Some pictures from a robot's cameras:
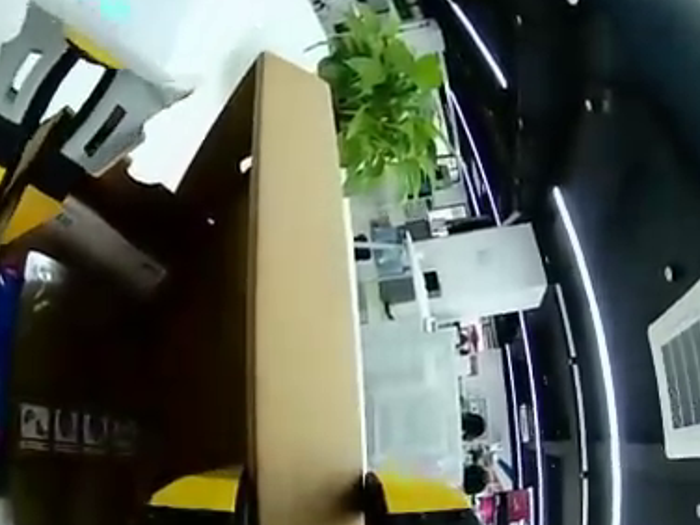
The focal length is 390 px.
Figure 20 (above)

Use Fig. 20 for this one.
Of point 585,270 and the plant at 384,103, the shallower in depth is the plant at 384,103.
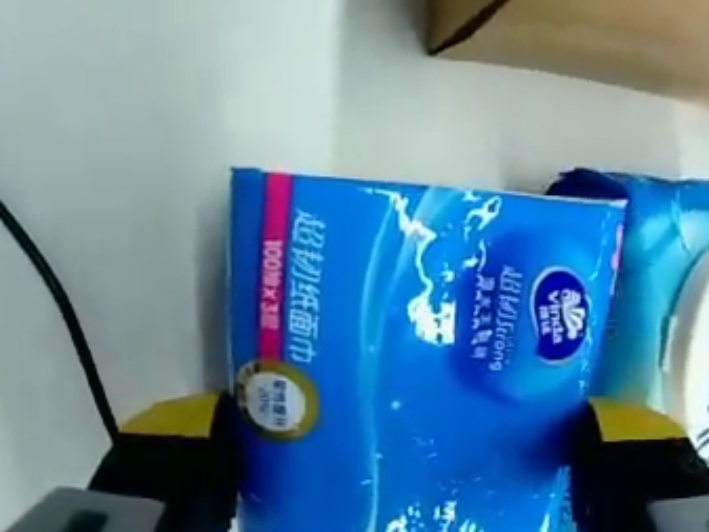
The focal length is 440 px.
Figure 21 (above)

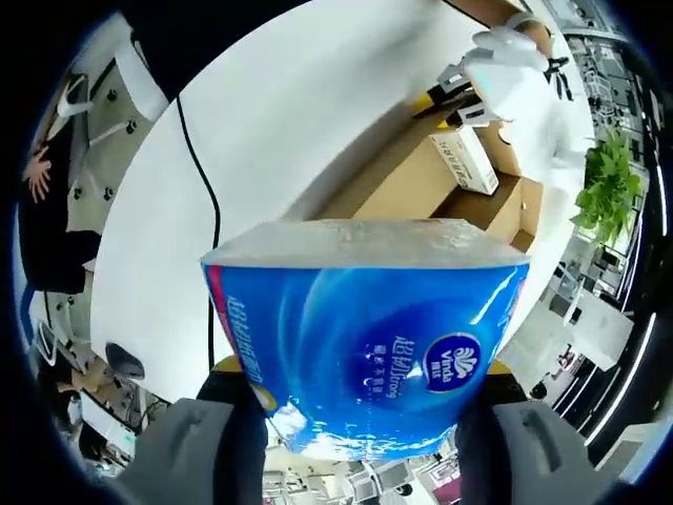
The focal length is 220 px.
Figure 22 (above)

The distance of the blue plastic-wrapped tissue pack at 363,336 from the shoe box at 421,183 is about 29.8 cm.
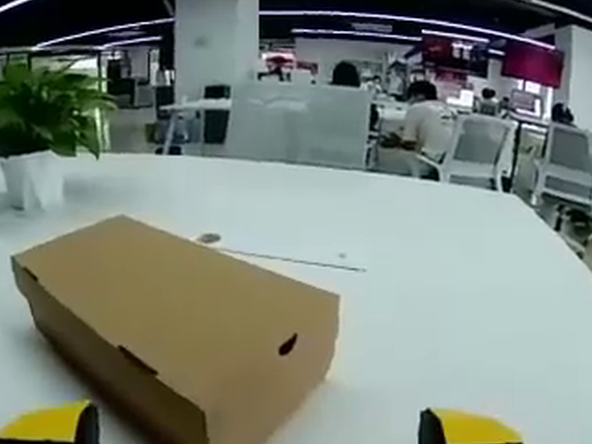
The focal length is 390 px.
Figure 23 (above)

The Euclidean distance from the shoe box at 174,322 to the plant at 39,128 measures 61.8 cm.
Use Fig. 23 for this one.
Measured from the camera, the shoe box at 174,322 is 25.3 cm away.
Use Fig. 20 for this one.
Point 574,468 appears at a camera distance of 418.7 cm.
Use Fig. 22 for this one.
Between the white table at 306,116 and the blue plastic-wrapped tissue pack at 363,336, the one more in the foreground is the blue plastic-wrapped tissue pack.
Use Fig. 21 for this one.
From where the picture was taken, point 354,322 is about 8.2 cm away.
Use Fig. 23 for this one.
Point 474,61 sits 279.6 cm from the camera.
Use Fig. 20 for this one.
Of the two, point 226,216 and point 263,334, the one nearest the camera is point 263,334.
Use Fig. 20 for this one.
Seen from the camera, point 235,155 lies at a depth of 23.0 cm.
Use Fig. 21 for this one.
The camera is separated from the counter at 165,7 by 12.0 cm.
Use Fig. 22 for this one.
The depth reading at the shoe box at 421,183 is 30.3 cm.
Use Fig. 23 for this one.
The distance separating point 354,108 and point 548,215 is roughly 212.5 cm.
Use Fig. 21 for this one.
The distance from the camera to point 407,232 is 8.0 cm.
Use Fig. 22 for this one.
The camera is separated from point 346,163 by 26.2 cm.
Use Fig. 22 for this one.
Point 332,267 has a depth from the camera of 4.8 cm.
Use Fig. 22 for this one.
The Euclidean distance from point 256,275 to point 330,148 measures 24.0 cm.
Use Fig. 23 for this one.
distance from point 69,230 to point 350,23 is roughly 583.5 cm
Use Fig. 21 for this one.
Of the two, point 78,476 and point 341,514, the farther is point 78,476.
